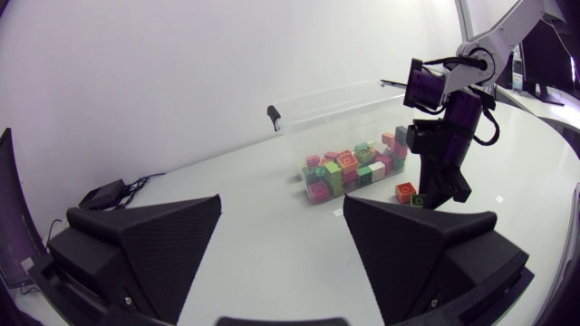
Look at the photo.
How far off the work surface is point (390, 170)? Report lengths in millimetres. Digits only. 17
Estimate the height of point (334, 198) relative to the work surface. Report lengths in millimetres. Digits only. 0
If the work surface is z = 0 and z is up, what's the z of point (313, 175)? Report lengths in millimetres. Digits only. 72
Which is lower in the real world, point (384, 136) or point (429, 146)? point (384, 136)
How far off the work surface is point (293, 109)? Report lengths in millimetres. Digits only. 154
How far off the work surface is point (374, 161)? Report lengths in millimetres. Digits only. 56
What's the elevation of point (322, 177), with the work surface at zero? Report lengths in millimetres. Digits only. 61
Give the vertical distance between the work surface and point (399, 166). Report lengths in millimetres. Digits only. 19
